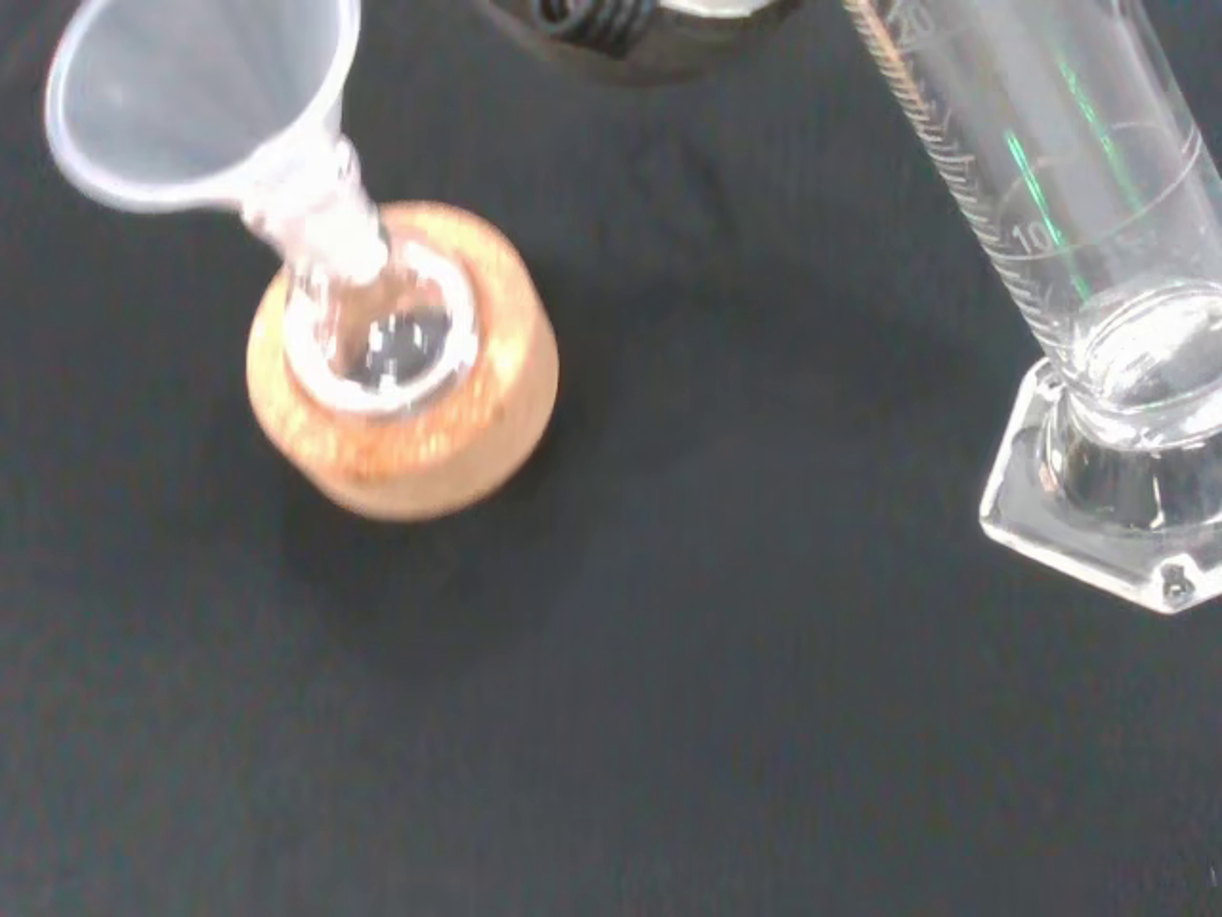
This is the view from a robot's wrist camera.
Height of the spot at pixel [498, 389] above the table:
3 cm.
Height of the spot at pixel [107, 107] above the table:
12 cm.
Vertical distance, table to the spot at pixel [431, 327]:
4 cm.
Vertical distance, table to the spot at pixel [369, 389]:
4 cm.
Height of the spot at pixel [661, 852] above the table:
0 cm.
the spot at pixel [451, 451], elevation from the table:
3 cm.
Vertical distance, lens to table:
29 cm.
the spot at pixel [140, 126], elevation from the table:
12 cm.
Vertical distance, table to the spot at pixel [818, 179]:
0 cm.
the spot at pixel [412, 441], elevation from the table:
3 cm.
